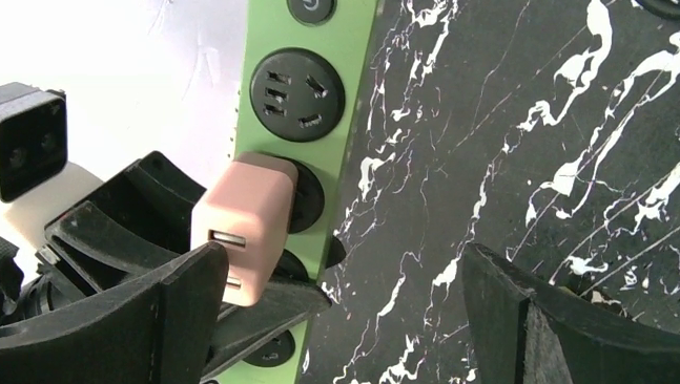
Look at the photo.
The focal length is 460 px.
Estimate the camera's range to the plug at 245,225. 0.158 metres
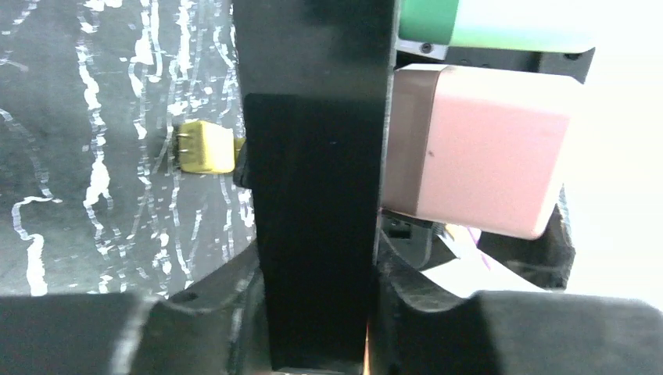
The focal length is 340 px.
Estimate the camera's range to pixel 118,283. 0.220 metres
